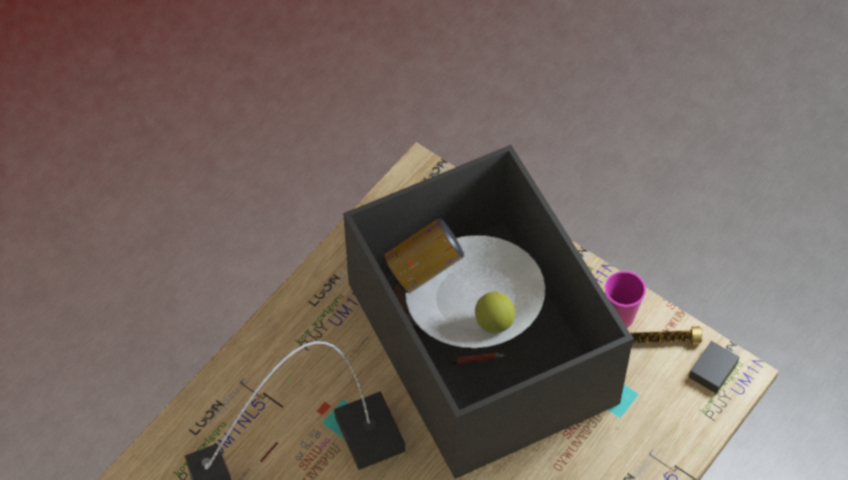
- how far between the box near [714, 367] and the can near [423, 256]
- Straight line: 0.52 metres.
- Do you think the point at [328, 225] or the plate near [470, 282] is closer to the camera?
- It's the plate near [470, 282].
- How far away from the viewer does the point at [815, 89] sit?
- Close to 3.98 metres.
